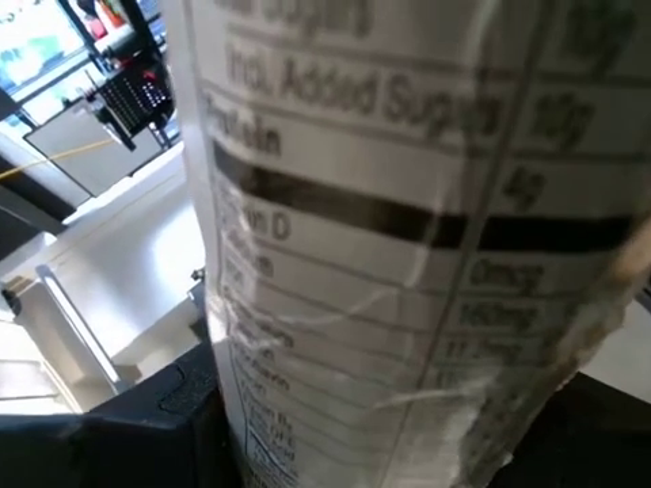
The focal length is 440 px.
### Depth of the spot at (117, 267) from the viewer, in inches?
162 inches

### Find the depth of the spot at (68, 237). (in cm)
419 centimeters

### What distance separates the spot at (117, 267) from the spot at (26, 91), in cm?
167 centimeters

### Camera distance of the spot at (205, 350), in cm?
8 centimeters

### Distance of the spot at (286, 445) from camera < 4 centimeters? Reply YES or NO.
NO

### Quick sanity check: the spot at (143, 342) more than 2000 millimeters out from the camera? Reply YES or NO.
YES

